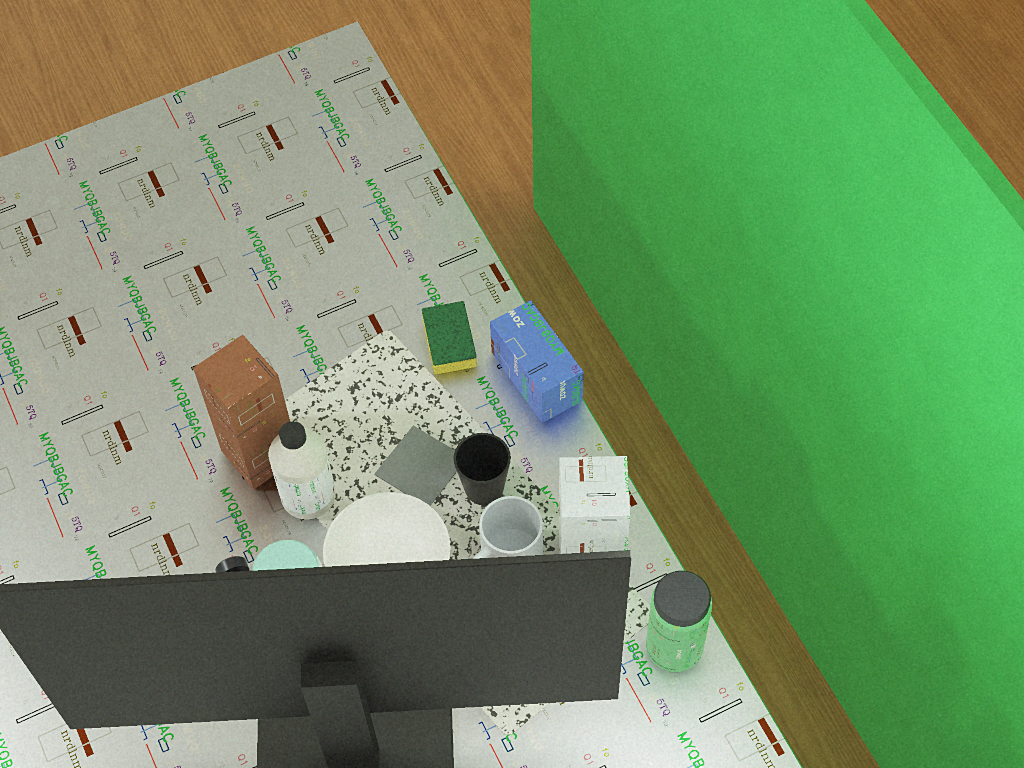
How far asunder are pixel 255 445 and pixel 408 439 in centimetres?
20.2

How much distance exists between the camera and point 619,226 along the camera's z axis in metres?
2.741

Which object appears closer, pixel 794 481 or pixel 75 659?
pixel 75 659

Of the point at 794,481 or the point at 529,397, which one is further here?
the point at 794,481

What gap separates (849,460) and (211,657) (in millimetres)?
906

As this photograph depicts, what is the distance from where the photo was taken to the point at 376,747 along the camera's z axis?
6.379ft

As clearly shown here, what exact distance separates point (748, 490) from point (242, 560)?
2.955 ft

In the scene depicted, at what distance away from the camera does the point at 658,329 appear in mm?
2769

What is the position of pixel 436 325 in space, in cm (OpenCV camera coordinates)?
(-9.6, -7.4, 224.5)

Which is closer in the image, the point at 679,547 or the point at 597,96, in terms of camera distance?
the point at 597,96

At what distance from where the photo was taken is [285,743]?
1991mm

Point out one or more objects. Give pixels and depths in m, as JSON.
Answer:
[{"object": "box", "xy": [243, 406], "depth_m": 2.006}, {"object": "bottle", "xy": [302, 471], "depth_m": 2.042}]

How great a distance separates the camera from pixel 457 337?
2.235m

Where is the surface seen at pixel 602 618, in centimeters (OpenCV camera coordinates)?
(8.6, 22.4, 169.5)

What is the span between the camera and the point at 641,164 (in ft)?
8.301

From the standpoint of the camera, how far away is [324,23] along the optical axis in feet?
11.102

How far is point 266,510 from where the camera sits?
2149 millimetres

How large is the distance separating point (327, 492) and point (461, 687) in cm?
37.3
